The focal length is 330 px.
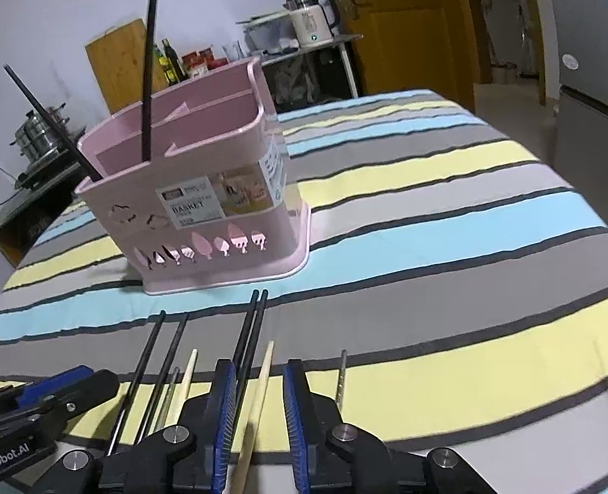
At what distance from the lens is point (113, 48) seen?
3.817 feet

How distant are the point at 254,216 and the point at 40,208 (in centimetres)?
146.5

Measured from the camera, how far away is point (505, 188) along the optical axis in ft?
0.778

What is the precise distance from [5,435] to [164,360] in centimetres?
12.6

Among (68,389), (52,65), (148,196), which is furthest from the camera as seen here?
(52,65)

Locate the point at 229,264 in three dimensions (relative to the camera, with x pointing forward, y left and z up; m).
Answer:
(0.234, 0.054, -0.013)

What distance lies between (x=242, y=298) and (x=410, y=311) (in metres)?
0.113

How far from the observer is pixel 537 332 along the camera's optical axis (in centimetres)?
14.7

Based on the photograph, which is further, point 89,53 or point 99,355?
point 89,53

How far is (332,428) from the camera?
0.251 ft

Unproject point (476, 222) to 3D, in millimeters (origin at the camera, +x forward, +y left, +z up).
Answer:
(219, -128, 21)

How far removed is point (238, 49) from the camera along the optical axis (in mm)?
1368

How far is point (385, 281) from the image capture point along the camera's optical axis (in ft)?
0.668

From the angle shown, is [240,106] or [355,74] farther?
[355,74]

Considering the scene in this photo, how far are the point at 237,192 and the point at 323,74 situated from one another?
1.630 metres

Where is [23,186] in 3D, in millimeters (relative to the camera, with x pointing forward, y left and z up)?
(957, 1105, 294)

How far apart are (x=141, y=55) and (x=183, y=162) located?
4.956 feet

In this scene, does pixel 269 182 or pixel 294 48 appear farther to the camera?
pixel 294 48

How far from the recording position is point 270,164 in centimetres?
19.6

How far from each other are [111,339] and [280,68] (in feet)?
5.139

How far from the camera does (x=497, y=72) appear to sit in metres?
2.550

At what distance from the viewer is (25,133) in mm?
951

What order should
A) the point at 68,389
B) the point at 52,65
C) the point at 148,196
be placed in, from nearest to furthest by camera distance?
1. the point at 68,389
2. the point at 148,196
3. the point at 52,65
